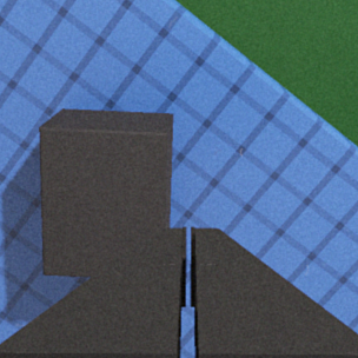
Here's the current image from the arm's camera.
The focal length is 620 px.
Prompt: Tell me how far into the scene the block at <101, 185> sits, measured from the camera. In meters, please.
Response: About 0.242 meters.

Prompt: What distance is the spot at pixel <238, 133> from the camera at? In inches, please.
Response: It's about 10.8 inches away.

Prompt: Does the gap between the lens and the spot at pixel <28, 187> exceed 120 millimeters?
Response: yes

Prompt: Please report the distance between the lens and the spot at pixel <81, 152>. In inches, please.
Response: The depth is 9.4 inches.

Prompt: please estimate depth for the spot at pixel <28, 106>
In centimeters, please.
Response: Maybe 27.6 centimeters.

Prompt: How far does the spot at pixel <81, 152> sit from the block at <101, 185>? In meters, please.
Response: Straight line: 0.015 meters.

